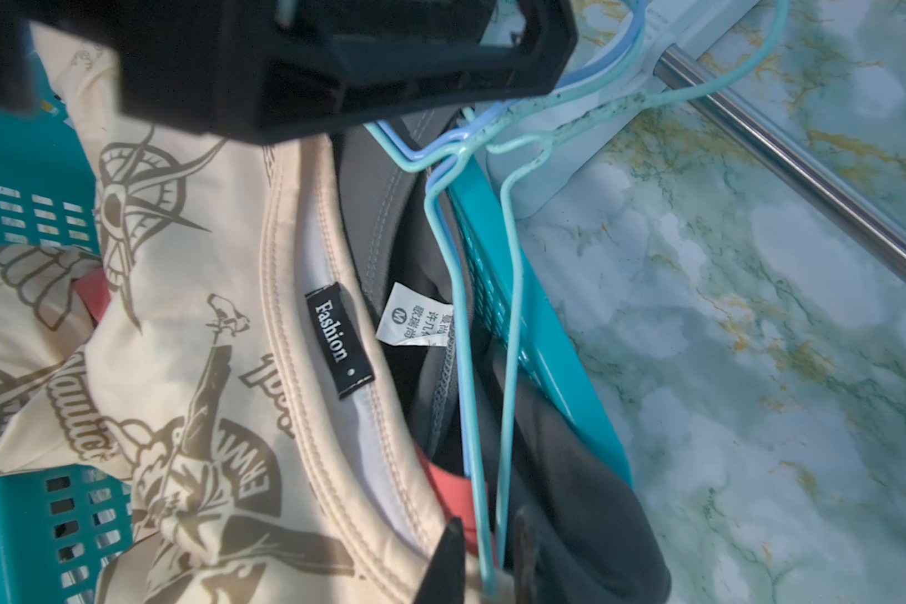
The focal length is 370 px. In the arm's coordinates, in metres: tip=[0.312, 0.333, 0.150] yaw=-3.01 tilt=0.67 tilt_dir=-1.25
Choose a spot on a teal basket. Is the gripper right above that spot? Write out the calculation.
Teal basket: pixel (41, 588)
Where the gripper would land: (486, 524)
Offset right in the image ≈ -0.196 m
Offset up in the image ≈ -0.042 m
Image right, in the arm's axes = (cos(yaw), sin(yaw)) = (cos(-3.01), sin(-3.01)) = (-0.991, -0.131)
Image up, in the arm's axes = (-sin(yaw), cos(yaw)) = (0.131, -0.991)
Move = offset right × image right + offset up × image up = -0.196 × (-0.991, -0.131) + (-0.042) × (0.131, -0.991) = (0.189, 0.067) m
Target = tip + move = (0.312, 0.333) + (0.189, 0.067) = (0.501, 0.400) m
Distance to move = √(0.189² + 0.067²) = 0.201 m
Lined up (within 0.02 m)? 0.201 ≥ 0.02, so no
